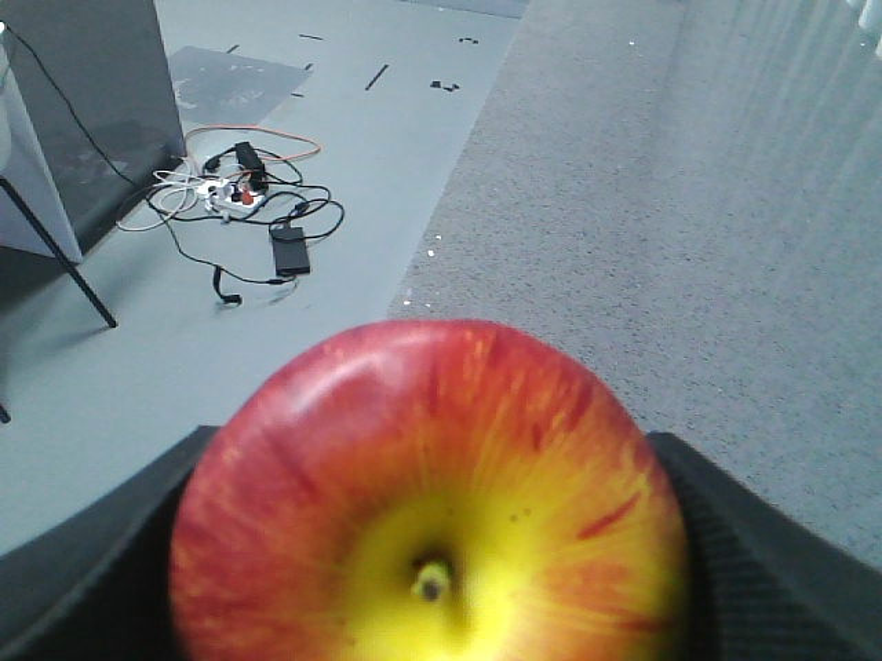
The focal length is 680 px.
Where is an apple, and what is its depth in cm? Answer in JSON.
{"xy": [433, 489], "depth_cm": 8.7}
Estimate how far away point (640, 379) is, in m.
0.640
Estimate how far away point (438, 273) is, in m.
0.740
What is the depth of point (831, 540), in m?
0.526
